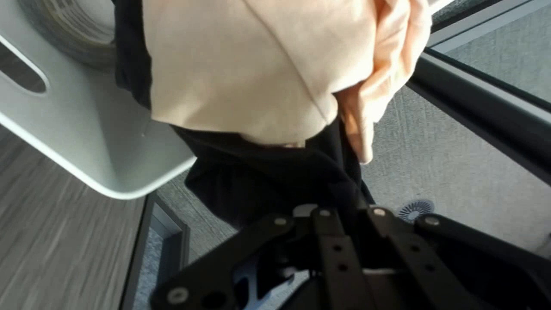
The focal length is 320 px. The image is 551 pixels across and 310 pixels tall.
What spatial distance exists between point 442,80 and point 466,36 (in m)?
0.36

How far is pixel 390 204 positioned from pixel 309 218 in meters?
1.52

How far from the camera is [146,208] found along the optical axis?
3.045 feet

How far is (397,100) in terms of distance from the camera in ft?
3.97

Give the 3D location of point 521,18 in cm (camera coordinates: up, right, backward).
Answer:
(47.2, 83.4, -107.8)

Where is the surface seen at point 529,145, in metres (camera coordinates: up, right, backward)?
(0.020, 0.469, -0.588)

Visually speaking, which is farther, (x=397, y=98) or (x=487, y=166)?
(x=487, y=166)

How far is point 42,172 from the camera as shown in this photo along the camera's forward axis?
0.58 meters

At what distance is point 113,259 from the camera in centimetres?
69.0

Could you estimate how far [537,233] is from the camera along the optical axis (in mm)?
1929

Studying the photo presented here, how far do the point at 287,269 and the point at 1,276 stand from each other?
51.4cm

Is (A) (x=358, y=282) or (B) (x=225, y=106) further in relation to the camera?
(B) (x=225, y=106)

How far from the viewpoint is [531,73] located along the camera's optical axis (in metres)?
1.22

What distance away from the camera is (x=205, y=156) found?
151 millimetres

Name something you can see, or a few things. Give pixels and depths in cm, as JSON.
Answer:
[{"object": "black cloth", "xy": [276, 180], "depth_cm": 14.6}]

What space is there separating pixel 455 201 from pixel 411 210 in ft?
0.78

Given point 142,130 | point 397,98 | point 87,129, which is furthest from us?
point 397,98

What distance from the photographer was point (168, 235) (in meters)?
1.29
